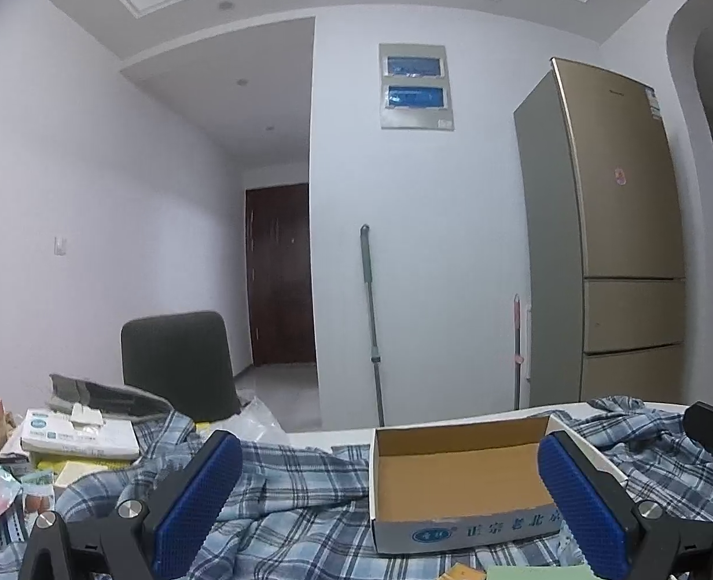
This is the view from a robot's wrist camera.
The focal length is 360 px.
In terms of depth, which comes first from the camera: the crumpled blue plaid shirt at 287,564 or the dark chair at 177,361?
The crumpled blue plaid shirt
How far into the scene is the surface at 481,230, counting from the camera? A rough figure will do. Don't use digits.
One hundred forty-six centimetres
Which is nearer to the camera, would you say: the surface at 309,72 or the open cardboard box at 460,477?
The open cardboard box at 460,477
What is the distance between the camera and the surface at 105,265? A rough figure will do. Don't use digits.
One hundred seventy centimetres
